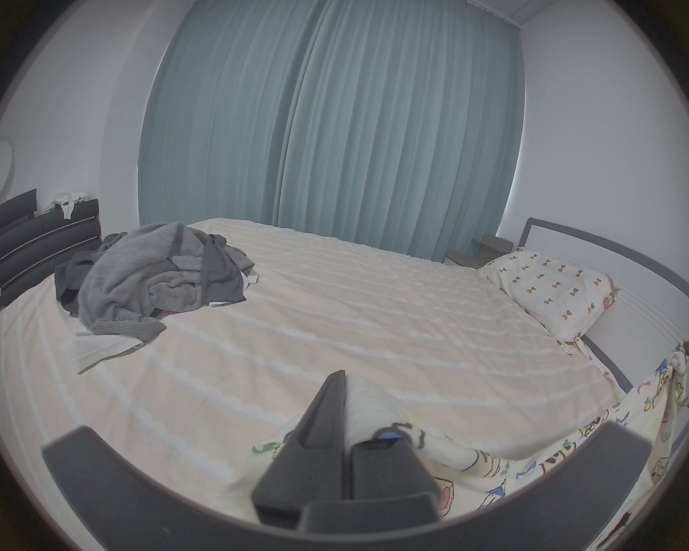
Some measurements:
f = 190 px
Figure out whether point (x=361, y=335) or point (x=367, y=184) is nearer the camera. Format: JSON -> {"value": "point (x=361, y=335)"}
How far off is point (x=192, y=322) from whoever took this picture (centimeters)? Format: JSON -> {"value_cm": 28}
Give me the direct distance from point (x=361, y=335) to point (x=176, y=333). Give it in centimeters. Format: JSON -> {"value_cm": 33}
